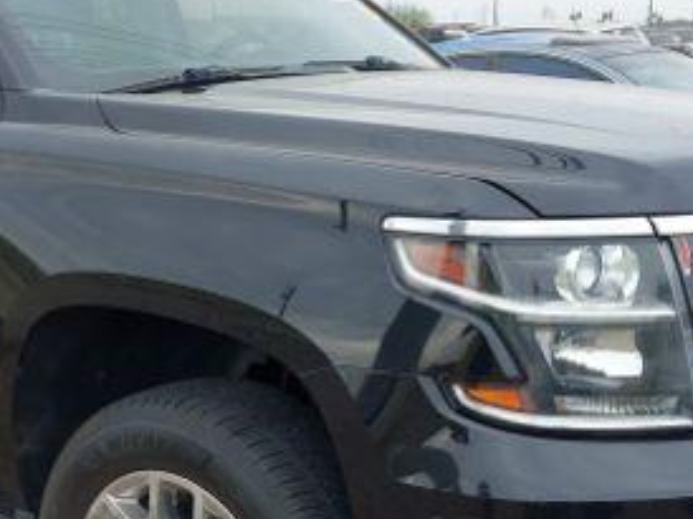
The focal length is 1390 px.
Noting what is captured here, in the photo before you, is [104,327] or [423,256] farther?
[104,327]

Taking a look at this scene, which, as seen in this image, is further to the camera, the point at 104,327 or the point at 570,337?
the point at 104,327

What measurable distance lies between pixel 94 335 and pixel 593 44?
5772 mm

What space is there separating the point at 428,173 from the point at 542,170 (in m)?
0.19

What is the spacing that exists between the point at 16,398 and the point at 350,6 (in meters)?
1.92

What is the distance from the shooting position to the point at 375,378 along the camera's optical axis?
2.40 meters

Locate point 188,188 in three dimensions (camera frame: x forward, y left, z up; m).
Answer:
(2.71, 0.31, 0.14)

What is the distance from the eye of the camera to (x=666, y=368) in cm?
238

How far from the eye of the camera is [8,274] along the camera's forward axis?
9.78 feet

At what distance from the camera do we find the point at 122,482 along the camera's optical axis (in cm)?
280

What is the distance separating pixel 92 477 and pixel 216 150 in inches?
28.5

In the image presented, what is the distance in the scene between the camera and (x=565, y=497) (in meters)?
2.29

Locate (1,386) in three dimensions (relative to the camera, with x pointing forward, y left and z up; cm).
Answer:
(306, 78, -28)

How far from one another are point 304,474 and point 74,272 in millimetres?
667

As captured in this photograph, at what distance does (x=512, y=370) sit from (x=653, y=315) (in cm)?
25

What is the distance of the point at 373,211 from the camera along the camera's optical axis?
8.06 feet

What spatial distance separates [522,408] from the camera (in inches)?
92.2

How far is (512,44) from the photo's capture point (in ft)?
27.3

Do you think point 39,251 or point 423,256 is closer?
point 423,256

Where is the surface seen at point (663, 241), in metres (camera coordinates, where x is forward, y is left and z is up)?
(2.40, -0.53, 0.03)

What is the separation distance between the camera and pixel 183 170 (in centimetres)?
274
